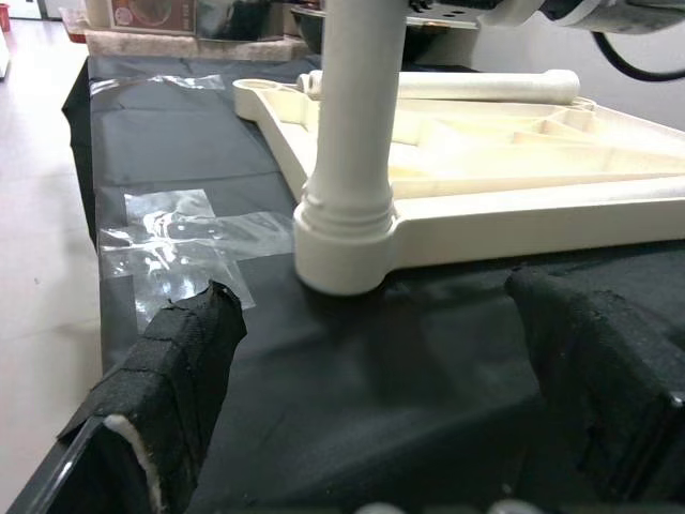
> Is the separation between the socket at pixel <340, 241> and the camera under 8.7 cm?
No
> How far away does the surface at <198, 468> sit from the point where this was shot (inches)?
Its depth is about 3.0 in.
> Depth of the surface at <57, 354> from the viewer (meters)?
Around 0.982 m.
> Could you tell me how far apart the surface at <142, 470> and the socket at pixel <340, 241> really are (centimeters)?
15.3 cm or so.
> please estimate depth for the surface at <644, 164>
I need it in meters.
I'd say 0.364 m.
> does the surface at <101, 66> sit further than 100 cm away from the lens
No
